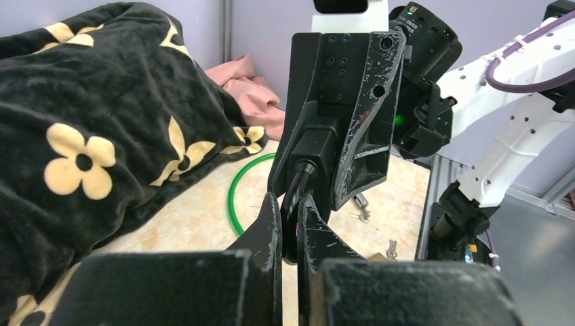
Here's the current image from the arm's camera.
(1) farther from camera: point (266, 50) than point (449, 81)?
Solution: Yes.
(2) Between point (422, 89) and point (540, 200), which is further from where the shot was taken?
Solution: Point (540, 200).
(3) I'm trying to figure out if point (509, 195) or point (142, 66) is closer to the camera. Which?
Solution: Point (142, 66).
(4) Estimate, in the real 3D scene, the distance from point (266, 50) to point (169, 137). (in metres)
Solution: 0.507 metres.
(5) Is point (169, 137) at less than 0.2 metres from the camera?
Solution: No.
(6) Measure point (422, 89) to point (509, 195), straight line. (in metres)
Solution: 0.666 metres.
